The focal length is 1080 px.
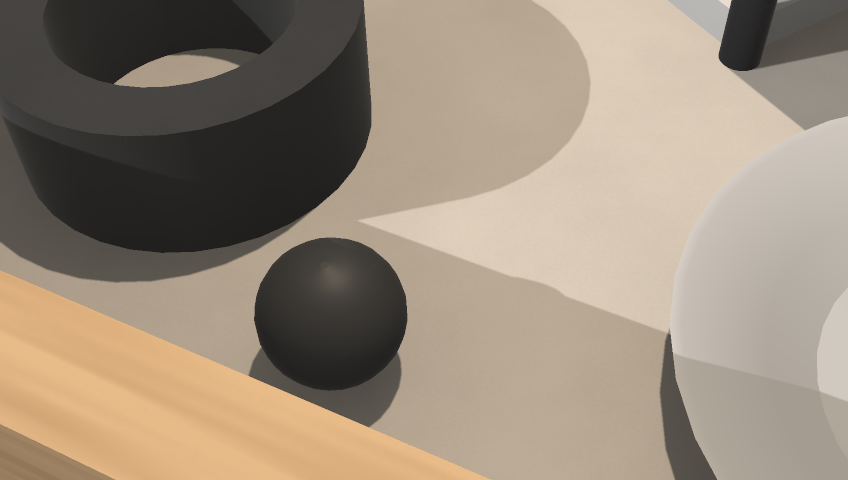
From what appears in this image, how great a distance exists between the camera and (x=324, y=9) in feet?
1.051

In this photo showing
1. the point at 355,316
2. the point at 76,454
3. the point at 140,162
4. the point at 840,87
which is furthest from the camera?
the point at 840,87

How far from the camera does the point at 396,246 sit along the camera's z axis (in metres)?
0.322

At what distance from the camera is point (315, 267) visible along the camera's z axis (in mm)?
266

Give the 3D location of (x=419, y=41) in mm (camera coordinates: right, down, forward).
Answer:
(-2, -71, 385)

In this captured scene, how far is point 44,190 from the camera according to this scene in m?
0.324

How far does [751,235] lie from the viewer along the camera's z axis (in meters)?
0.301

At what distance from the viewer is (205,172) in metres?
0.299

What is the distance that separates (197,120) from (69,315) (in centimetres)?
14.7

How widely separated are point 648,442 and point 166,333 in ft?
0.443

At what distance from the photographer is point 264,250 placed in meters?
0.322

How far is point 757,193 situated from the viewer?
30.8cm

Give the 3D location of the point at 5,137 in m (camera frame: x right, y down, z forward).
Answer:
(-0.138, -0.034, 0.357)

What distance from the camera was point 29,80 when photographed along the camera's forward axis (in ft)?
0.990

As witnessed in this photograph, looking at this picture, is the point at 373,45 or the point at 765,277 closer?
the point at 765,277

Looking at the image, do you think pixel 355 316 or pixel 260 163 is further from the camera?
pixel 260 163

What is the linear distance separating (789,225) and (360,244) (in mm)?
124

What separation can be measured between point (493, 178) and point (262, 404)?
0.209 meters

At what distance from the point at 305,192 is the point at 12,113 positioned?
0.085 m

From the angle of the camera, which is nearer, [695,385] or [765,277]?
[695,385]

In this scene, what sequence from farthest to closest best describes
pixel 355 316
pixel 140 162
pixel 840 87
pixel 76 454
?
pixel 840 87 → pixel 140 162 → pixel 355 316 → pixel 76 454

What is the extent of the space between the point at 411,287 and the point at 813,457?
0.384 ft

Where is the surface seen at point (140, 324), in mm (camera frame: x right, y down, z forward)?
(-80, 24, 305)
